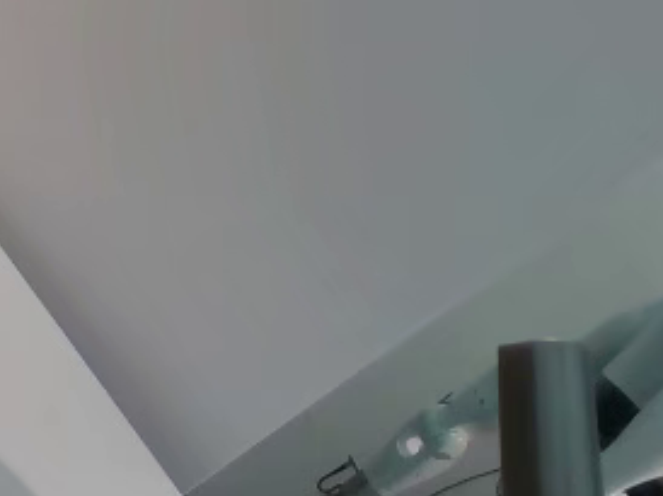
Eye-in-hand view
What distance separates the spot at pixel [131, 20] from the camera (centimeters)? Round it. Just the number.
76
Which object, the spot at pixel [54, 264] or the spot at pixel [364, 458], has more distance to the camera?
spot at pixel [364, 458]
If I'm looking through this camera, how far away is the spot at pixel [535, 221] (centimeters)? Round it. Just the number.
77
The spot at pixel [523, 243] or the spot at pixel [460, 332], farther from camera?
spot at pixel [460, 332]
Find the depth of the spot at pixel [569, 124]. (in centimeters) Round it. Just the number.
76
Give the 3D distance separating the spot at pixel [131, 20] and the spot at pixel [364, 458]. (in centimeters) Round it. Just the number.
178
